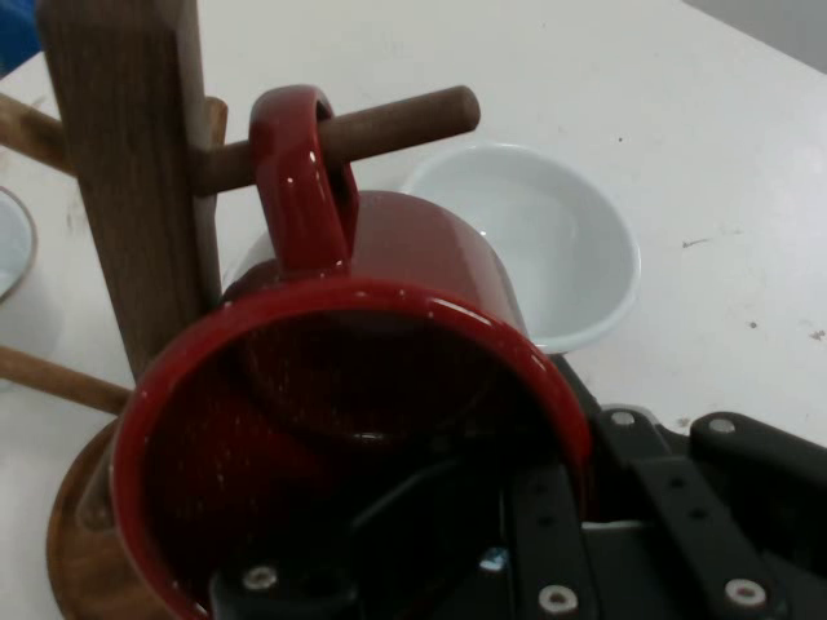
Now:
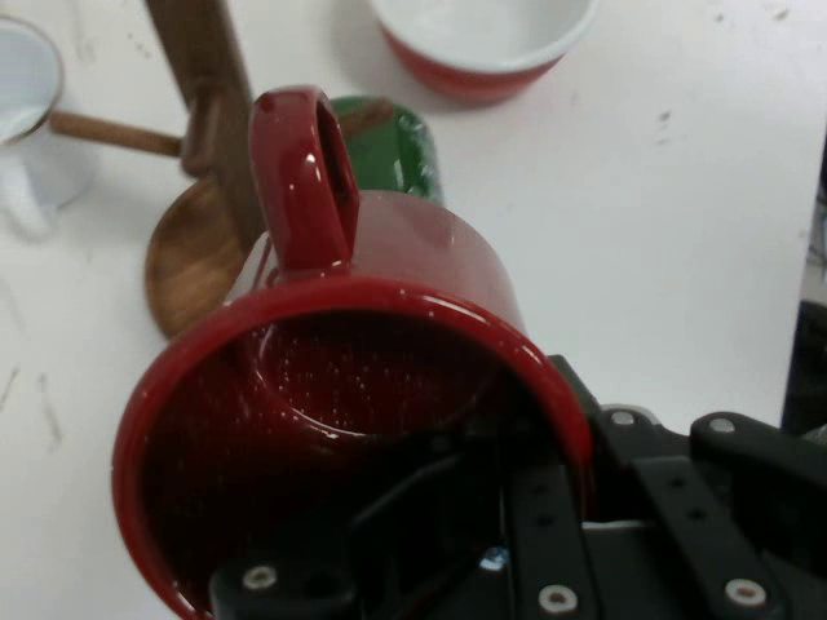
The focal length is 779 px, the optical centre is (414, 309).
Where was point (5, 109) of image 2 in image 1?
out of view
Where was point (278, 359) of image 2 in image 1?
moved
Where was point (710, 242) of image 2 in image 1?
hidden
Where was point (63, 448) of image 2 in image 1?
out of view
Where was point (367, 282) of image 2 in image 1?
moved
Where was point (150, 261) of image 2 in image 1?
[63, 489]
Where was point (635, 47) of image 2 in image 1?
[658, 340]
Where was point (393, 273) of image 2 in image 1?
moved
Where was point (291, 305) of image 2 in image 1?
moved
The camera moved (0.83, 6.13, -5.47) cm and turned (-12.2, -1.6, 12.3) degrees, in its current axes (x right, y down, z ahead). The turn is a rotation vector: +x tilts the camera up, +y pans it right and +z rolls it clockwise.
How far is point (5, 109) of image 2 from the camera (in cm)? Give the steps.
In image 1: out of view, so can't triangulate
Depth ≈ 46.9 cm
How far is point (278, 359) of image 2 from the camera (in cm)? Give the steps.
In image 1: it moved, so can't triangulate
Depth ≈ 20.3 cm
